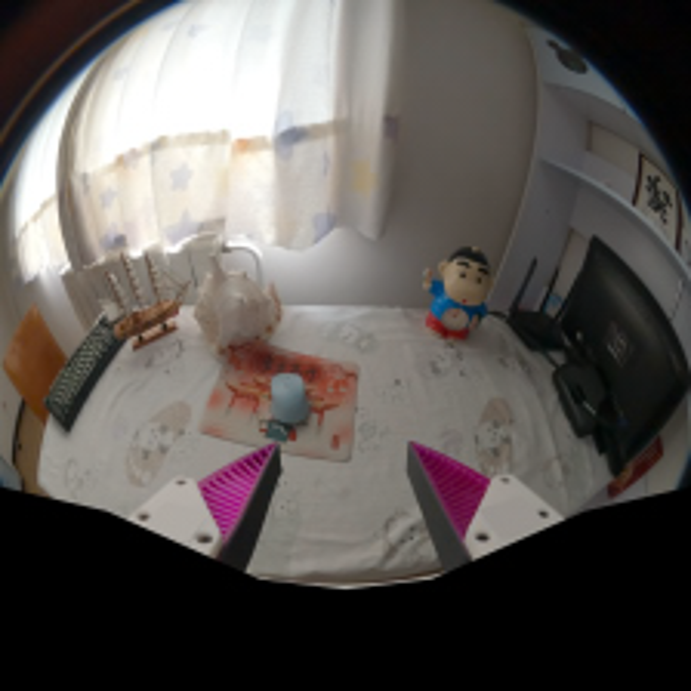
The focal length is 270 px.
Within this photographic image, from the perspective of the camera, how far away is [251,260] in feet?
2.480

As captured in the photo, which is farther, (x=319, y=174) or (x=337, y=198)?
(x=337, y=198)

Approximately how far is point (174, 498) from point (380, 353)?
0.518 metres

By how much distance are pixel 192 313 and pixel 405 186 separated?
2.202ft

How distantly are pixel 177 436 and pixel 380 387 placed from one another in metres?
0.387

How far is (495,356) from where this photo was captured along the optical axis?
0.596m

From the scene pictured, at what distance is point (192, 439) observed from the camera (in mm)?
379

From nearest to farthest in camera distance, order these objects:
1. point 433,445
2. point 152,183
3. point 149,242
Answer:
point 433,445 → point 152,183 → point 149,242

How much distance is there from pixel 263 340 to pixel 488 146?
836 millimetres

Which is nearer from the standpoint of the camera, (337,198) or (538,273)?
(337,198)

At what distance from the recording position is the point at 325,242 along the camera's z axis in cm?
77.7

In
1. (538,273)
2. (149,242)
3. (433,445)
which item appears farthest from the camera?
(538,273)

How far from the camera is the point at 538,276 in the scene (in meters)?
0.821

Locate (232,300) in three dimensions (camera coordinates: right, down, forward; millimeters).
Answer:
(-203, -78, 452)

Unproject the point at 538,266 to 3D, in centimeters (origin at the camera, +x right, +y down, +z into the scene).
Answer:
(72.6, -29.3, 79.3)

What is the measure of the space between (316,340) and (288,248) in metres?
0.264

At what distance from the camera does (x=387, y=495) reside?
36.1 centimetres

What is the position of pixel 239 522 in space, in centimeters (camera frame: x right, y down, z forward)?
(-3.7, 6.3, 7.3)

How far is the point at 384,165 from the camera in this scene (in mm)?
542

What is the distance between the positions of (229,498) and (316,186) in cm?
63.5

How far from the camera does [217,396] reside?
17.60 inches

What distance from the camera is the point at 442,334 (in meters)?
0.618

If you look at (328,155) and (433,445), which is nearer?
(433,445)
